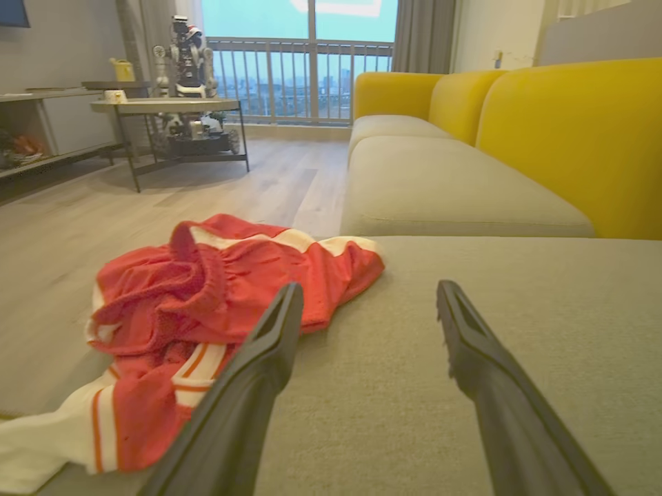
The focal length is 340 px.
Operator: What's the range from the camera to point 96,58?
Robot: Looks like 113.5 in.
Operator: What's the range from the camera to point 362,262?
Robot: Looks like 14.1 in.
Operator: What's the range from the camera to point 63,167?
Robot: Looks like 103.7 in.
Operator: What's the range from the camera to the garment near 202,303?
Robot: Looks like 9.9 in.
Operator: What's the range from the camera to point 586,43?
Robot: Looks like 49.7 in.
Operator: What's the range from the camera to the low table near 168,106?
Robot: Looks like 75.6 in.
